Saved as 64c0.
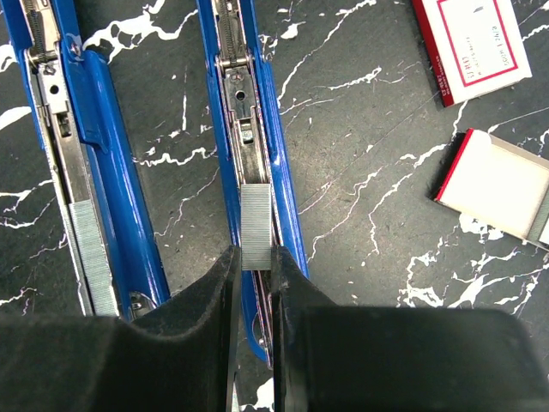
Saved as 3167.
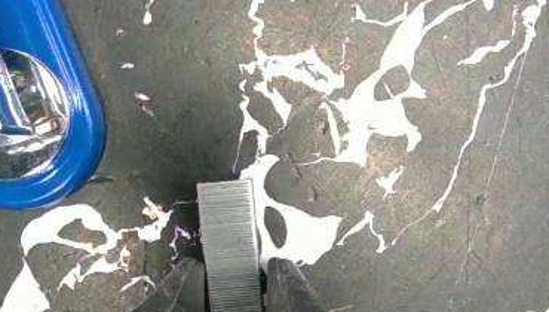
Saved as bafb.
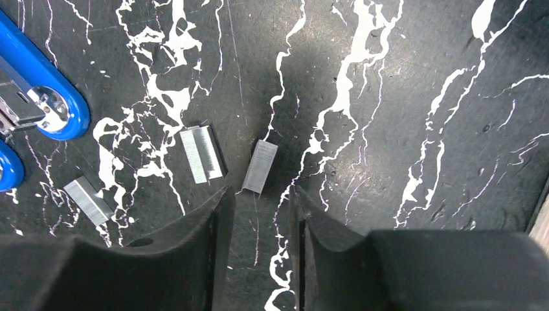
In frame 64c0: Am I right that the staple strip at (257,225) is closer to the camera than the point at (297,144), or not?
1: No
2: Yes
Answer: 2: Yes
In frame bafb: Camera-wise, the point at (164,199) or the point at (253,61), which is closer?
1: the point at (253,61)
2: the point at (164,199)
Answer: 1: the point at (253,61)
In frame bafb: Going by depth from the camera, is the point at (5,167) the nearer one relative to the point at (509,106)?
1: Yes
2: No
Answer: 2: No
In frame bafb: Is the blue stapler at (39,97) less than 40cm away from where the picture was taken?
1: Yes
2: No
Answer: 1: Yes
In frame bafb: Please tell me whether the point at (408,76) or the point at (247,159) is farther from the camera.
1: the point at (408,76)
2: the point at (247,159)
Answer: 2: the point at (247,159)
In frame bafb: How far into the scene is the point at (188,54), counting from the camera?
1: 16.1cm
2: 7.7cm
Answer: 1: 16.1cm
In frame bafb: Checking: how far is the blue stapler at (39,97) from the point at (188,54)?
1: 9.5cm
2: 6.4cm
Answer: 1: 9.5cm
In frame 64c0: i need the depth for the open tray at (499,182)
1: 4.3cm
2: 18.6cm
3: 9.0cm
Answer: 2: 18.6cm
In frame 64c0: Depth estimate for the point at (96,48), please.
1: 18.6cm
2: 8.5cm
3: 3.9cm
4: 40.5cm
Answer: 1: 18.6cm
